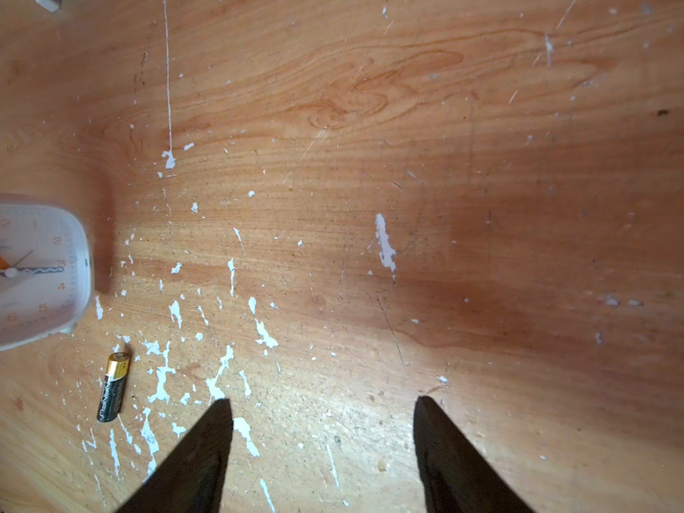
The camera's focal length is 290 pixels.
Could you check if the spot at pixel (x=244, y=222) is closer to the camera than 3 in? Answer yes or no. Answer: no
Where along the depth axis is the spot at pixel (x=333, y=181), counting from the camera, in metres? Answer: The camera is 0.165 m from the spot at pixel (x=333, y=181).
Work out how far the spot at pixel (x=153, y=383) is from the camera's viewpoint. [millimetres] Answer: I'd estimate 216 mm.
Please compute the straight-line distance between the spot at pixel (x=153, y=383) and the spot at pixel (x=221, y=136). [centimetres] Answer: Somewhere around 18.2 cm.
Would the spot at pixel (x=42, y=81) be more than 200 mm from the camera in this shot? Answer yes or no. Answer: yes
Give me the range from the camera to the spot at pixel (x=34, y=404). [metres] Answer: That's 0.280 m.
